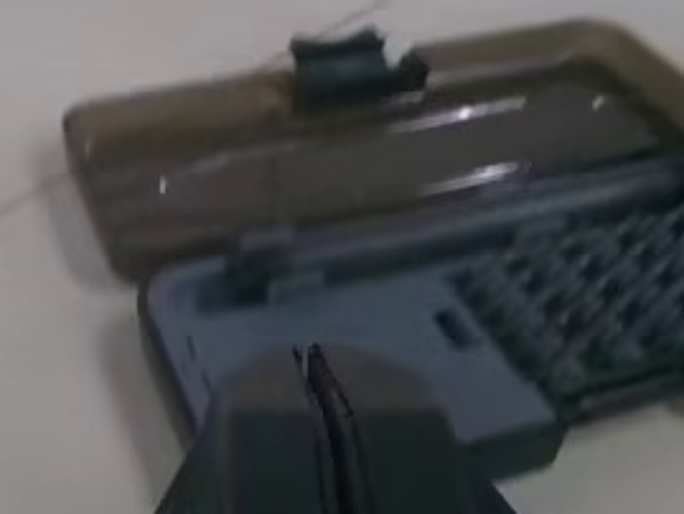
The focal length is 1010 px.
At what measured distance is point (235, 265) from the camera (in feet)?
0.79

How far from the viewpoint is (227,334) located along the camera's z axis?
231 millimetres

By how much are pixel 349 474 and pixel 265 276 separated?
171mm

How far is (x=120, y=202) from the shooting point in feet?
0.90

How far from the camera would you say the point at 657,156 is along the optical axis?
0.31 m

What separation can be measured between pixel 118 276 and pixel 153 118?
6.6cm

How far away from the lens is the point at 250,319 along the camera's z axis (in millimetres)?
236

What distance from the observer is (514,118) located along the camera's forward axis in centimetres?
32.7

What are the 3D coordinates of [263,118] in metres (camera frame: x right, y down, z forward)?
(-0.025, -0.043, 0.314)

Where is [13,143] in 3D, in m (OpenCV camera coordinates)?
(-0.105, -0.036, 0.312)

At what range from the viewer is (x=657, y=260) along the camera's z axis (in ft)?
0.86

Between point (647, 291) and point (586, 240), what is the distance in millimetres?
20

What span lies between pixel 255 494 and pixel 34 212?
237mm

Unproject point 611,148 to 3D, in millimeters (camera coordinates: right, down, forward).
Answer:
(80, -32, 317)

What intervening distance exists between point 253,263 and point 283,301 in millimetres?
12

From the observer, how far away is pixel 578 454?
9.20 inches

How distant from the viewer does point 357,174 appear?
294 mm
